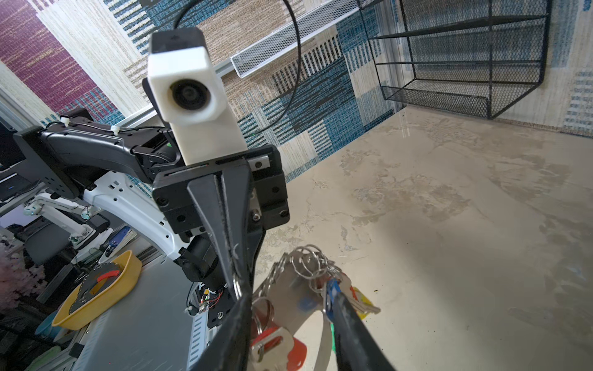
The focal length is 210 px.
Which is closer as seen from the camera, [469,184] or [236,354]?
[236,354]

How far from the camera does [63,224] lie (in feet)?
3.34

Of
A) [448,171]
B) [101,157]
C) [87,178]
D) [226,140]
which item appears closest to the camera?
[226,140]

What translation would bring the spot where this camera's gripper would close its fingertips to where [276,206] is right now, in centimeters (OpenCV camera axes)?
(-1.5, -3.1, 9.8)

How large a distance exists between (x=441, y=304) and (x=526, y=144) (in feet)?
1.22

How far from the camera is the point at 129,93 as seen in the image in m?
0.58

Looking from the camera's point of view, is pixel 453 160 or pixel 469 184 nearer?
pixel 469 184

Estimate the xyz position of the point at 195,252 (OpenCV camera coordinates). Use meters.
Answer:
(-0.204, 0.136, 0.436)

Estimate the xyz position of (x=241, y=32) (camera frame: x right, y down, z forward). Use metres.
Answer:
(-0.146, -0.397, 0.590)

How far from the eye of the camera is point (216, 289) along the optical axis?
0.49m

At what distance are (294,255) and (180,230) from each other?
0.363 feet

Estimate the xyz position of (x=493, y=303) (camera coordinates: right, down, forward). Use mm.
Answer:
(264, 149, 274)

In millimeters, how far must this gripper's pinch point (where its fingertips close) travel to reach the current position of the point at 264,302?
23

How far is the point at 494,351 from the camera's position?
24.5cm

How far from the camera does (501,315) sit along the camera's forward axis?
0.26m

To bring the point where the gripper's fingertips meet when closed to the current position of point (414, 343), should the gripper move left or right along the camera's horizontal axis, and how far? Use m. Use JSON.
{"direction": "right", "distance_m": 0.165}

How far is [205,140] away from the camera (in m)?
0.16

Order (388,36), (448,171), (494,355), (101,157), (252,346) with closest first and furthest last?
(252,346) < (494,355) < (101,157) < (448,171) < (388,36)

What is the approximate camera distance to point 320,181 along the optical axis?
25.97 inches

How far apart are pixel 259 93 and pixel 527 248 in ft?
2.23

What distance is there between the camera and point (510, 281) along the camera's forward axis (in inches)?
11.14

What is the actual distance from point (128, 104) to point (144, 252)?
1.773 ft

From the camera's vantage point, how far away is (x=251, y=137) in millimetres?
721

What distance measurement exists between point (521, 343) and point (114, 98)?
916mm

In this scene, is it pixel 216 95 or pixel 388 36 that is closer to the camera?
pixel 216 95

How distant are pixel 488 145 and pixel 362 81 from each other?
1.397 ft

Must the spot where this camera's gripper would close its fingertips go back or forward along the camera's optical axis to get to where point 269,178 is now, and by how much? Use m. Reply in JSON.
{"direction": "forward", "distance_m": 0.086}
